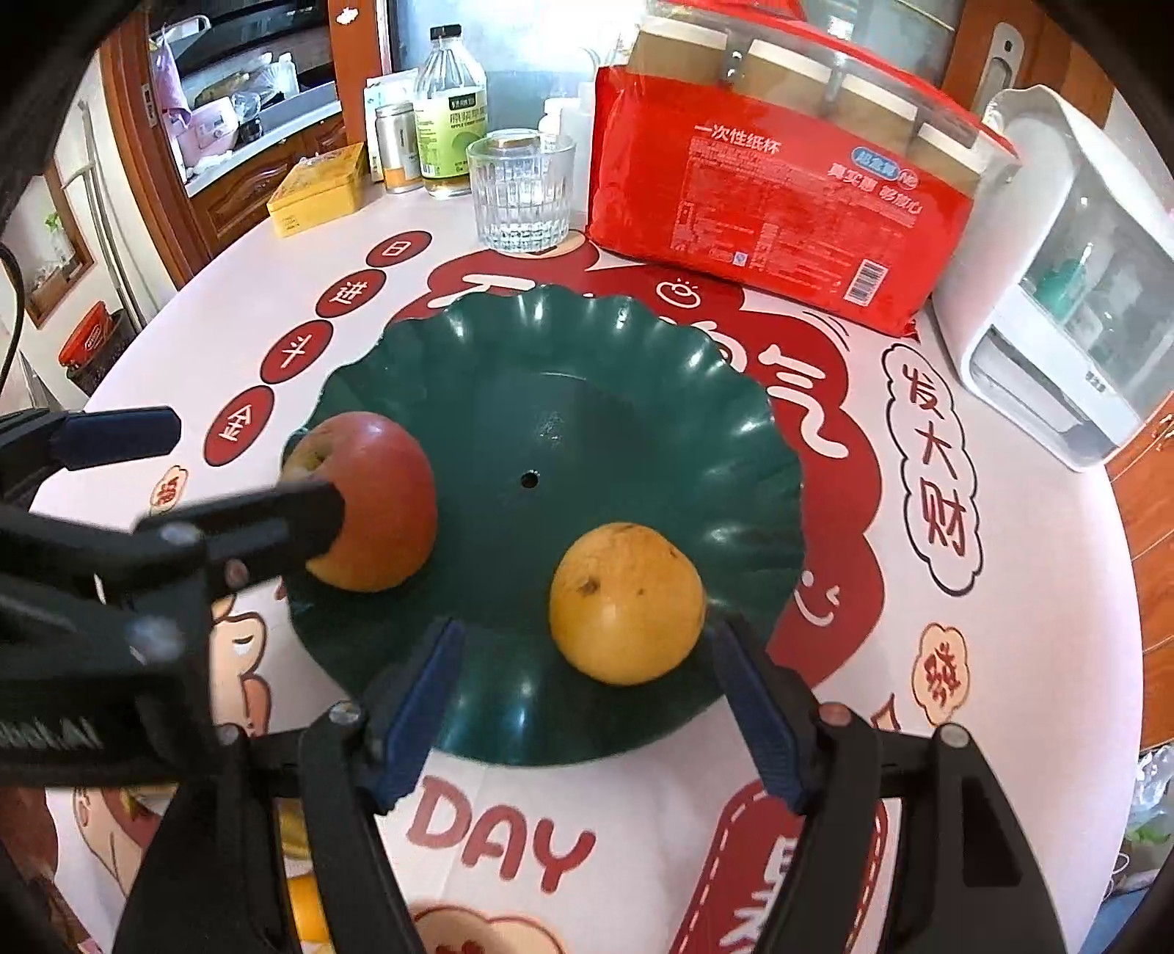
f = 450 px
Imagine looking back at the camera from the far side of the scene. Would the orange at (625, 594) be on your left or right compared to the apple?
left
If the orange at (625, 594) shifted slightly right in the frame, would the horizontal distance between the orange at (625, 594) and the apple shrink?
no
